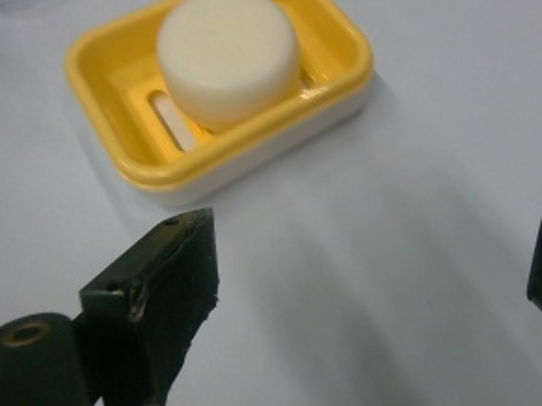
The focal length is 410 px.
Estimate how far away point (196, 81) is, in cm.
17.1
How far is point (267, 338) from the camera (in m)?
0.18
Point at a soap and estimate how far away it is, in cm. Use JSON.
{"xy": [228, 53], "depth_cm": 17.5}
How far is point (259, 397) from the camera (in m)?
0.17
